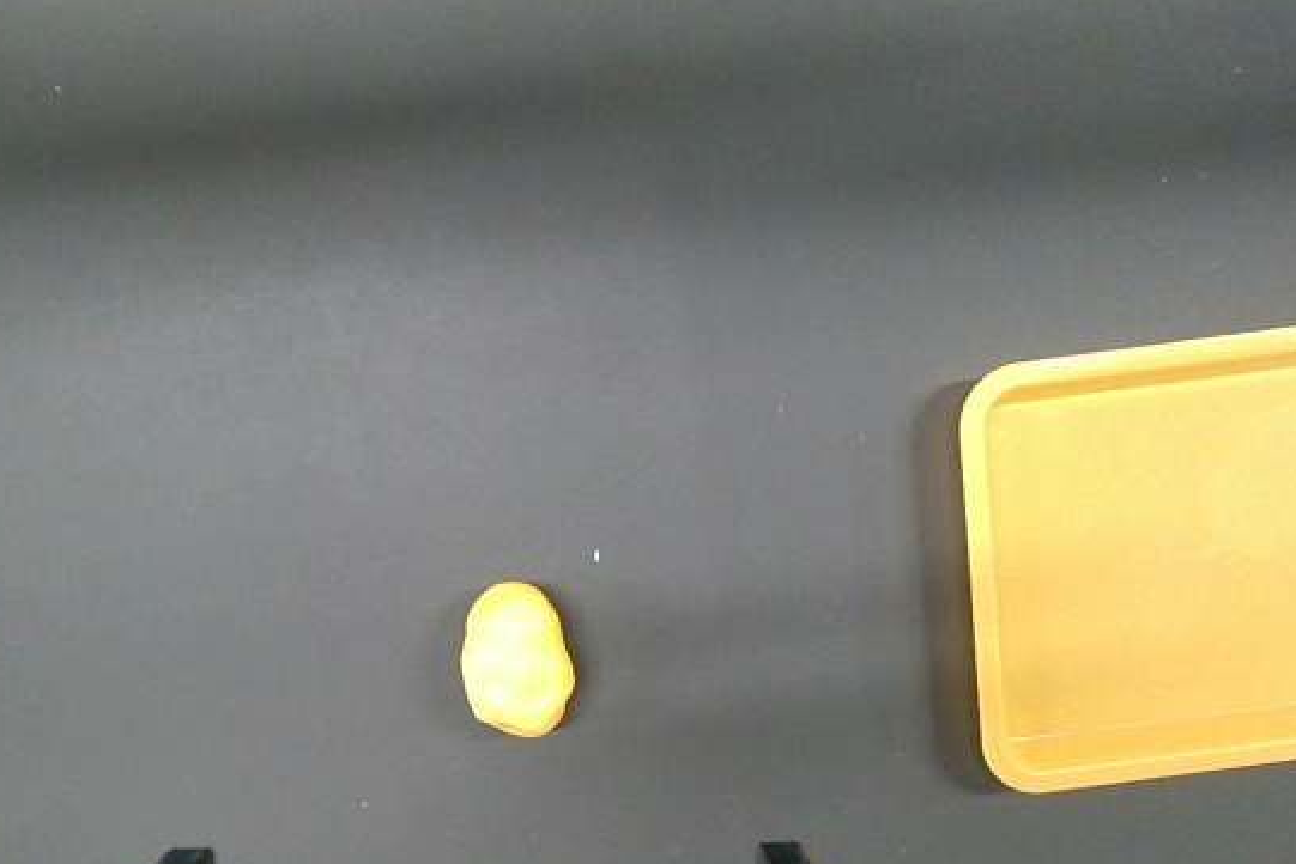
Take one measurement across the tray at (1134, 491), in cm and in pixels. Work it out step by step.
True span: about 26.4 cm
Opposite edges: (1131, 350), (1161, 775)
Span in the image = sqrt((1161 - 1131)^2 + (775 - 350)^2) = 426 px
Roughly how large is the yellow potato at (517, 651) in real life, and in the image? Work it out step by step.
True span: about 9.1 cm
Opposite edges: (517, 582), (517, 735)
Span in the image = 735 - 582 = 153 px
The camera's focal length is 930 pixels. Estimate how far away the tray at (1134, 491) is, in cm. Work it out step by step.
Distance = focal length * true span / span in the image = 930 * 26.4 / 426 = 57.6 cm
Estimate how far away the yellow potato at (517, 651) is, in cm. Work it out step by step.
Distance = focal length * true span / span in the image = 930 * 9.1 / 153 = 55.3 cm
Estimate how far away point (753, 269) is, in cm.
55.8
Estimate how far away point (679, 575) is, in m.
0.581
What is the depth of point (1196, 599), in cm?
57.9
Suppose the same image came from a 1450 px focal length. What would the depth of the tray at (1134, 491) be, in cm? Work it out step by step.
Distance = focal length * true span / span in the image = 1450 * 26.4 / 426 = 89.9 cm
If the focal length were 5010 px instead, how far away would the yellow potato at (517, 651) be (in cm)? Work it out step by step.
Distance = focal length * true span / span in the image = 5010 * 9.1 / 153 = 298.0 cm
